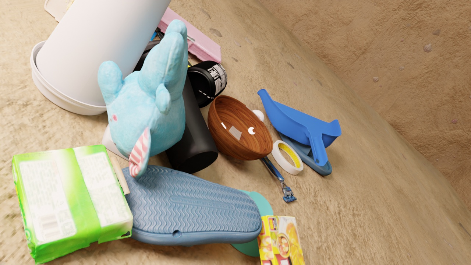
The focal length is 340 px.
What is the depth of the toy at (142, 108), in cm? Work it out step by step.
Opposite edges: (178, 20), (134, 177)
Real span parallel to the image plane ≈ 19.6 cm
Span in the image = √((178 − 134)² + (177 − 20)²) = 163 px
Depth = focal length × real span ÷ span in the image = 340 × 19.6 ÷ 163 = 40.9 cm
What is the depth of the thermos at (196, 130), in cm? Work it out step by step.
Opposite edges: (148, 42), (199, 171)
Real span parallel to the image plane ≈ 22.5 cm
Span in the image = √((199 − 148)² + (171 − 42)²) = 139 px
Depth = focal length × real span ÷ span in the image = 340 × 22.5 ÷ 139 = 55.0 cm
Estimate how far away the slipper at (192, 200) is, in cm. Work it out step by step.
Opposite edges: (128, 205), (257, 206)
Real span parallel to the image plane ≈ 16.5 cm
Span in the image = √((257 − 128)² + (206 − 205)²) = 129 px
Depth = focal length × real span ÷ span in the image = 340 × 16.5 ÷ 129 = 43.5 cm
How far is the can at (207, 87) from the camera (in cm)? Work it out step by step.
Opposite edges: (195, 64), (209, 103)
Real span parallel to the image plane ≈ 8.6 cm
Span in the image = √((209 − 195)² + (103 − 64)²) = 41 px
Depth = focal length × real span ÷ span in the image = 340 × 8.6 ÷ 41 = 71.3 cm
